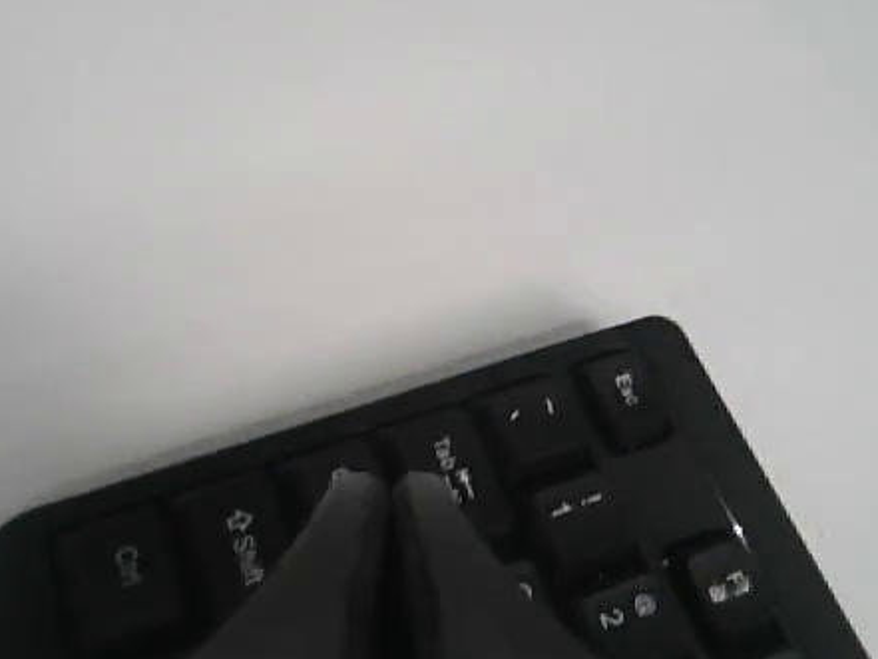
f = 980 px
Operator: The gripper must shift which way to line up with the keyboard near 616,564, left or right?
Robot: Right.
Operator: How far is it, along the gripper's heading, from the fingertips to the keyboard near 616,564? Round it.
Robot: Approximately 4 cm.
